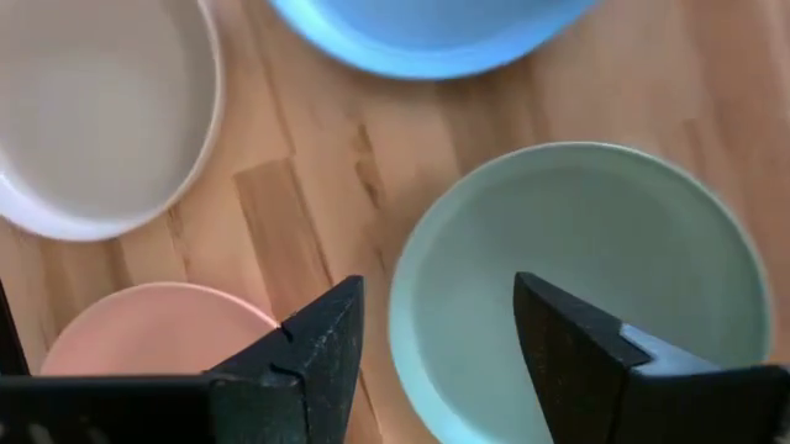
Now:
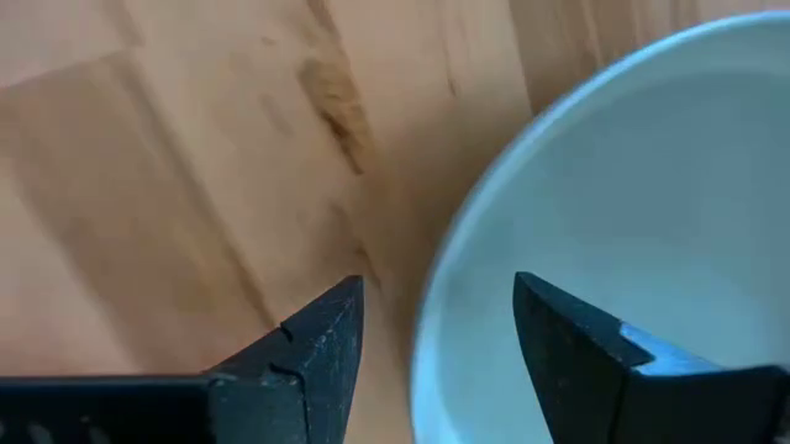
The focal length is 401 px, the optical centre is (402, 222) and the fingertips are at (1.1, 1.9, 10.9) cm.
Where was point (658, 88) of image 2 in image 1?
[531, 175]
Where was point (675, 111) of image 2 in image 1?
[546, 189]
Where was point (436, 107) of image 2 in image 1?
[415, 181]
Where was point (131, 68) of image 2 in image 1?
[291, 165]
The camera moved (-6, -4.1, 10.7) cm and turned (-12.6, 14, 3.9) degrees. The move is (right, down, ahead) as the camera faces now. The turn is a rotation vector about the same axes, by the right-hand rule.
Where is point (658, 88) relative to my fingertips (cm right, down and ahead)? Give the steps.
In image 1: (531, 175)
Lens distortion: small
Without the rotation = (531, 175) rotated by (12.6, -14, -3.9) degrees = (426, 80)
Disparity in x = 426 - 658 = -232 px
Pixels from centre = 426 - 402 = 24 px
Depth = (focal length · move right - pixels from centre · move ahead) / disparity = (401 · (-6) - 24 · 10.7) / (-232) = (-2406 - 256.8) / (-232) = -2662.8 / (-232) = 11.5 cm
Right of the camera = (x - centre x) · depth / focal length = (658 - 402) · 11.5 / 401 = 7.3 cm
Down from the camera = (y - centre y) · depth / focal length = (88 - 222) · 11.5 / 401 = -3.8 cm
Offset = (right, down, depth) - fingertips = (7.3, -3.8, 11.5) - (1.1, 1.9, 10.9) = (6.2, -5.7, 0.6) cm
Between the fingers? no
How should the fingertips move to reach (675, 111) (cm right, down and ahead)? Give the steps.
In image 1: (546, 189)
Lens distortion: small
Without the rotation = (546, 189) rotated by (12.6, -14, -3.9) degrees = (441, 95)
Disparity in x = 441 - 675 = -234 px
Pixels from centre = 441 - 402 = 39 px
Depth = (focal length · move right - pixels from centre · move ahead) / disparity = (401 · (-6) - 39 · 10.7) / (-234) = (-2406 - 417.3) / (-234) = -2823.3 / (-234) = 12.1 cm
Right of the camera = (x - centre x) · depth / focal length = (675 - 402) · 12.1 / 401 = 8.2 cm
Down from the camera = (y - centre y) · depth / focal length = (111 - 222) · 12.1 / 401 = -3.3 cm
Offset = (right, down, depth) - fingertips = (8.2, -3.3, 12.1) - (1.1, 1.9, 10.9) = (7.1, -5.2, 1.2) cm
Between the fingers? no
